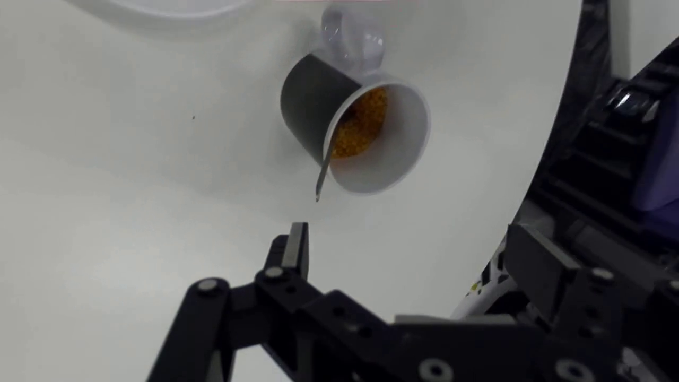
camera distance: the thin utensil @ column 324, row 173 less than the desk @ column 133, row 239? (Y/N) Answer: Y.
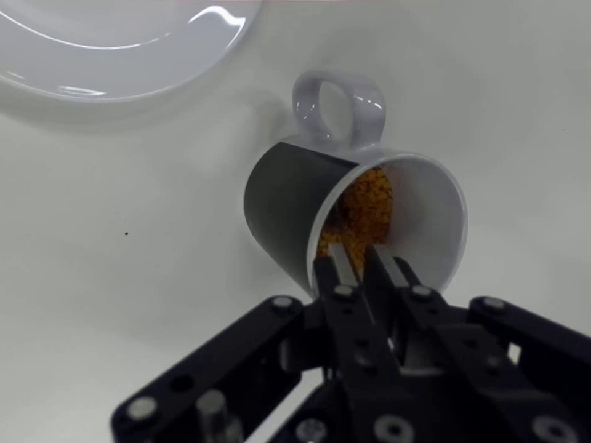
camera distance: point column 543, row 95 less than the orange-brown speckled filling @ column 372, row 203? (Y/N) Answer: N.
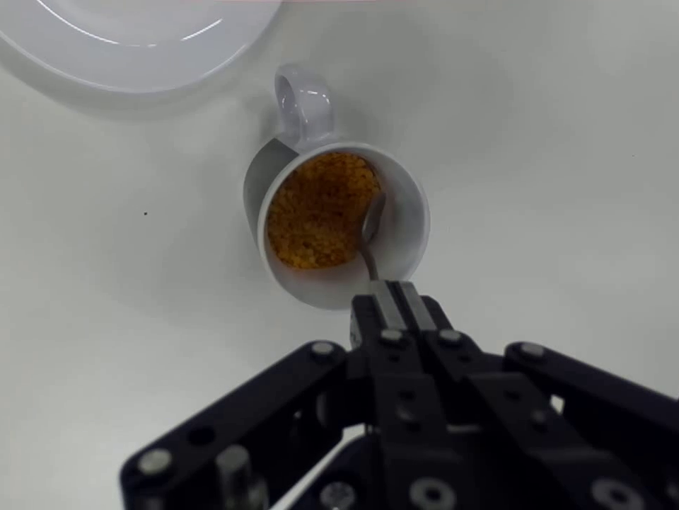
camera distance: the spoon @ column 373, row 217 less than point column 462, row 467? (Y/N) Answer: N.
